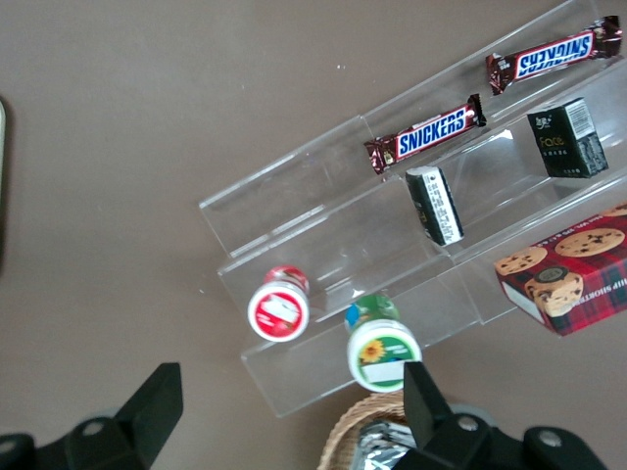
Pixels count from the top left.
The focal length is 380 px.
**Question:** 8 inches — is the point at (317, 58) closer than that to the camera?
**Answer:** nope

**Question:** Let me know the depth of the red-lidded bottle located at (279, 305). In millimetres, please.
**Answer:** 343 millimetres

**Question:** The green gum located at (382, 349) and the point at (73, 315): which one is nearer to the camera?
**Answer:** the green gum located at (382, 349)

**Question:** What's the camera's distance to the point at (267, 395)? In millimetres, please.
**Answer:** 382 millimetres

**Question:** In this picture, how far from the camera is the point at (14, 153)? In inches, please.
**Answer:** 19.3 inches

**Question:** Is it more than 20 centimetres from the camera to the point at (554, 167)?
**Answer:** yep

